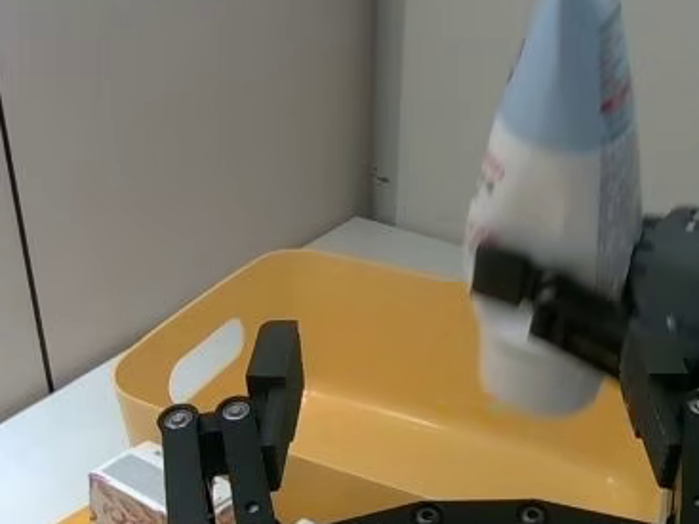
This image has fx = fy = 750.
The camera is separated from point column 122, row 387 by 40.2 cm.
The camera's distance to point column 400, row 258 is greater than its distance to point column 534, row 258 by 58.2 cm.
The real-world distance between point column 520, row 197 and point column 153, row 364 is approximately 27.2 cm.
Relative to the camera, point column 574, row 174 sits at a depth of 21.5 cm.
